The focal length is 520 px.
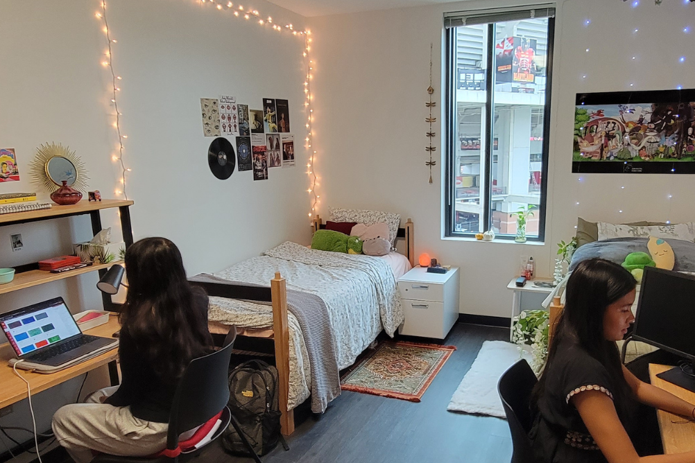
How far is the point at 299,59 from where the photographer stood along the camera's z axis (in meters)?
4.64

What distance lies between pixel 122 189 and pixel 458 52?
9.25ft

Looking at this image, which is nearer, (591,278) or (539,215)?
(591,278)

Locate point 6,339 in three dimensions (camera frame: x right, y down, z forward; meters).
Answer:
(-1.53, 0.50, 2.55)

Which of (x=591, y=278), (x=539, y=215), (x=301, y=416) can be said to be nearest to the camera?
(x=591, y=278)

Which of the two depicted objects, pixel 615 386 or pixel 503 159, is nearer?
pixel 615 386

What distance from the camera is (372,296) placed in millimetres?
3784

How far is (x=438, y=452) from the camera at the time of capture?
8.61 feet

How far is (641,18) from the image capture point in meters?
3.57

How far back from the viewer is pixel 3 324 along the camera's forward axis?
2.31 metres

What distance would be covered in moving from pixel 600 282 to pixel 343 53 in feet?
12.2

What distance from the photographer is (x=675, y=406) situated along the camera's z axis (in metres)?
1.51

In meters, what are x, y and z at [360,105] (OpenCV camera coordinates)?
(0.15, -1.11, 4.62)

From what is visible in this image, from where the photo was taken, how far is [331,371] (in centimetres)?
314

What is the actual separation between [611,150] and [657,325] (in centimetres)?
237

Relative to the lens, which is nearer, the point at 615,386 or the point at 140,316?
the point at 615,386

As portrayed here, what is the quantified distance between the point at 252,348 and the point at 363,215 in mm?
1923

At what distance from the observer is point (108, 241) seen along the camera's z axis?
2.96 m

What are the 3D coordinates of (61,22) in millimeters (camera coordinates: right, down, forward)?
(-1397, -1038, 2794)

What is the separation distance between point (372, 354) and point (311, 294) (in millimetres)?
1003

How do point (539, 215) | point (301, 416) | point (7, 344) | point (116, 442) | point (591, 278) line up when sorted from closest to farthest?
1. point (591, 278)
2. point (116, 442)
3. point (7, 344)
4. point (301, 416)
5. point (539, 215)

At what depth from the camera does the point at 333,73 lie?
469 cm

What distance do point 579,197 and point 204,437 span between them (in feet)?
10.6
